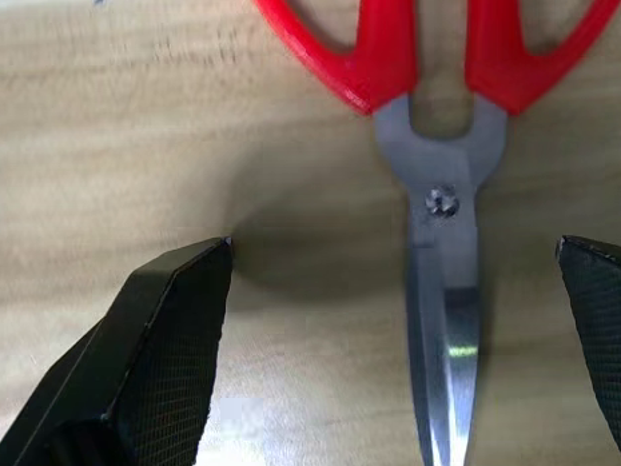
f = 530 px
What's the camera's distance to the blades located at (444, 339)? In mm, please. No need to be exact. Number only.
99
Camera-to-surface at (492, 325) range? In mm, please. No need to be exact. Number only.
101
please estimate depth for the surface at (330, 70)
In mm, please. No need to be exact. Number only.
99
how far is it the surface at (462, 313) to the blades located at (444, 339)
In mm, please. No need to be exact. Number only.
6
Give me the direct distance from the surface at (492, 325) to the surface at (306, 447). In mm, please. No need to be exact. Number only.
44
How far back from the lens is the surface at (462, 313)? In mm, please. No need to be exact. Number only.
98
The surface at (239, 132) is how far from the camera? In mm, please. No need to be exact. Number only.
105
Guess how far the surface at (306, 447) is from the lens. In mm, please. No need to be exact. Number only.
107
